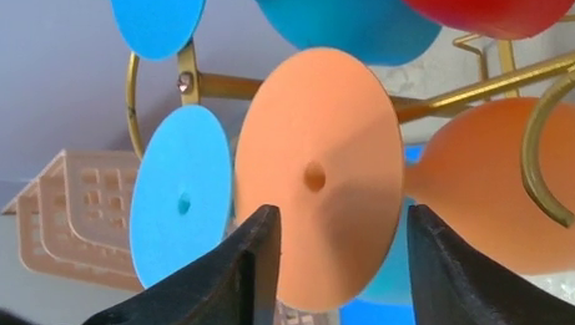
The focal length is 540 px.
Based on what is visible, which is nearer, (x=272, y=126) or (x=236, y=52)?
(x=272, y=126)

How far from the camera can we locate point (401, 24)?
0.949 feet

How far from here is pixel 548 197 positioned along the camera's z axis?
0.107 m

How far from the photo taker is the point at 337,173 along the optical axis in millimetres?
150

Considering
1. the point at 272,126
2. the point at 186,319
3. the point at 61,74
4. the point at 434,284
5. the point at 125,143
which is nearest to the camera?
the point at 186,319

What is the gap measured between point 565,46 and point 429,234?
15.13 inches

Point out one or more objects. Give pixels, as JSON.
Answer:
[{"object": "orange wine glass", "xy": [316, 178]}]

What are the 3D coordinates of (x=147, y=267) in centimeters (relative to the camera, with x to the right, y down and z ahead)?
(-5.4, 4.1, 22.1)

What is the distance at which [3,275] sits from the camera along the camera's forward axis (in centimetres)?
65.0

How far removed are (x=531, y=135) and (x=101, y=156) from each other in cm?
49.1

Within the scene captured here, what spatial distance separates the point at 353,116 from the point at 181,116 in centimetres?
9.7

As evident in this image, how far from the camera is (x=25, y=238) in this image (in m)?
0.634

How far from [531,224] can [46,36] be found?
0.462 meters

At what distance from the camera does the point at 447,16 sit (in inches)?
9.35

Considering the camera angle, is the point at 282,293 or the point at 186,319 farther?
the point at 282,293

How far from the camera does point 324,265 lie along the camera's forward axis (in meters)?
0.148

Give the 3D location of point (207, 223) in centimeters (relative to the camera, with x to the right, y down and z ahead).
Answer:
(-2.8, 2.2, 19.8)

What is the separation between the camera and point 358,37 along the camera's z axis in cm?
28.3
